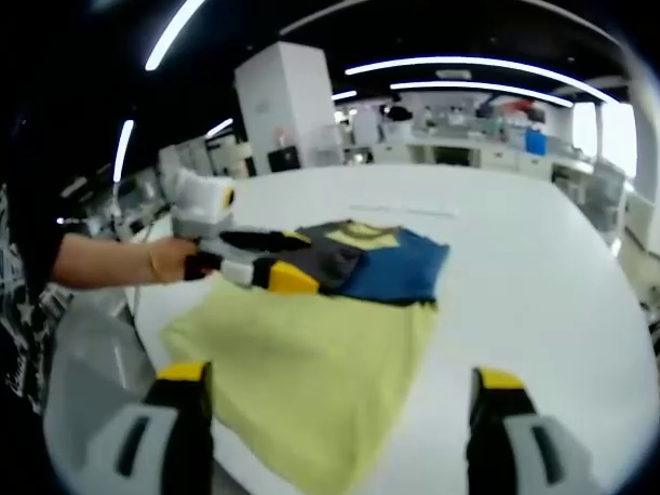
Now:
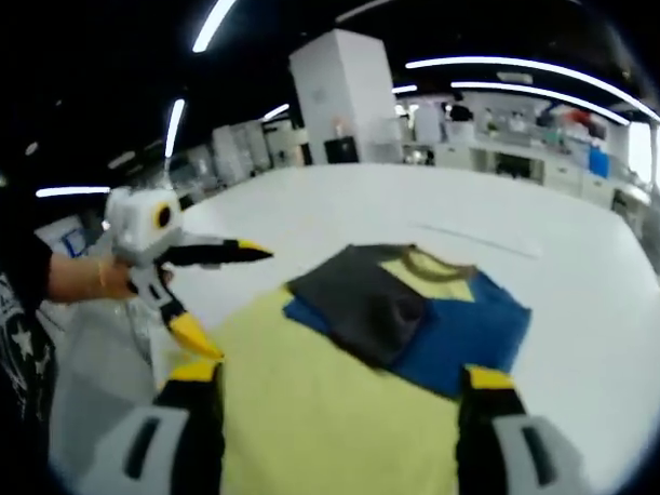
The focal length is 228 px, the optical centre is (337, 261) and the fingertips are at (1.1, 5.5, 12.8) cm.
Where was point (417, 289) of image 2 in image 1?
[355, 245]
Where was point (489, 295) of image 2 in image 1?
[412, 241]
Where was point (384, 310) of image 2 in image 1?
[330, 261]
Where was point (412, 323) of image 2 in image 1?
[351, 261]
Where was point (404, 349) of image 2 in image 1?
[347, 278]
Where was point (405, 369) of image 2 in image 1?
[350, 290]
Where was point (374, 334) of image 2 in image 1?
[324, 274]
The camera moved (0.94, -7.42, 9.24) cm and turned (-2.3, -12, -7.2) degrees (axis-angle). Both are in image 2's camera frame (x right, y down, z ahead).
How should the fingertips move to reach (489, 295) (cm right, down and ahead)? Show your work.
Match in image 1: (412, 241)
Lens distortion: too large to triangulate
Depth ≈ 25.6 cm
Right of the camera ≈ 20.7 cm
Down from the camera ≈ 4.7 cm
Offset = (right, down, depth) − fingertips = (20.7, 4.7, 25.6) − (1.1, 5.5, 12.8) = (19.6, -0.8, 12.8) cm
Would closing now pinch that exact spot? no
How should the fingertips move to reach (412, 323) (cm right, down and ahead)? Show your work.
Match in image 1: (351, 261)
Lens distortion: too large to triangulate
Depth ≈ 23.5 cm
Right of the camera ≈ 8.3 cm
Down from the camera ≈ 6.9 cm
Offset = (right, down, depth) − fingertips = (8.3, 6.9, 23.5) − (1.1, 5.5, 12.8) = (7.2, 1.4, 10.7) cm
Would closing now pinch that exact spot? no
